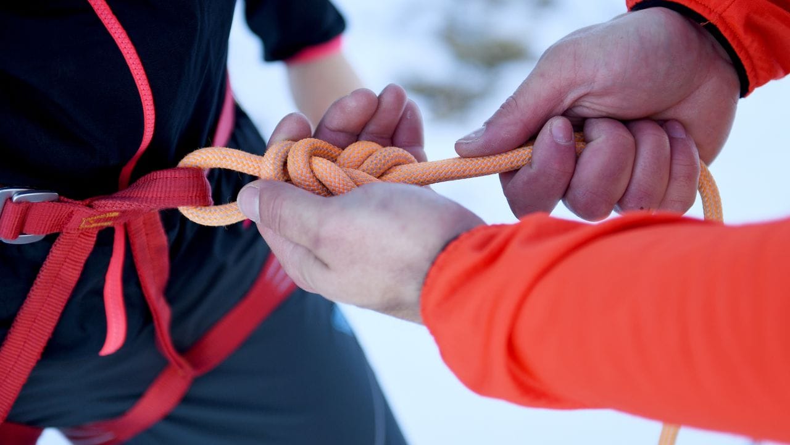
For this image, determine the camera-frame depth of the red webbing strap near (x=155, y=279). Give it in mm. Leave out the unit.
743
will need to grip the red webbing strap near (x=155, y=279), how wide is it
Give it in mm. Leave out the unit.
25
